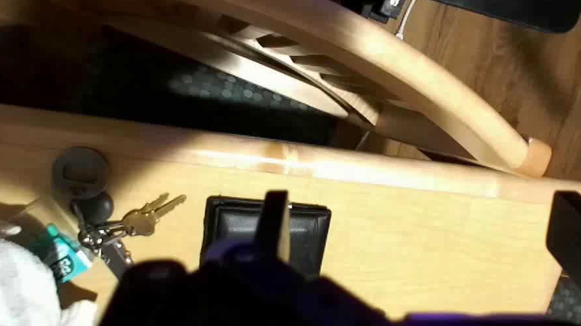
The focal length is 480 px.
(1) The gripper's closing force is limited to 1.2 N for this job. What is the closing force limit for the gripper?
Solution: The closing force limit is 1.2 N.
(2) Tell me the distance from the viewpoint to point column 490, row 133. Give it in inches. Round it. Just the number.
Solution: 15
(3) The spot at column 427, row 80 is how far from the camera? Give it in inches. Round it. Just the number.
Solution: 14
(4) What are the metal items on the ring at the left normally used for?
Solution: They are keys, normally used for opening locks.
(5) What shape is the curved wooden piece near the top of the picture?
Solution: A long arc
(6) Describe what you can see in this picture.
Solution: A dark gripper reaches over a light wooden surface holding a black wallet and a bunch of keys, with a curved wooden piece of furniture and a wood floor beyond it.
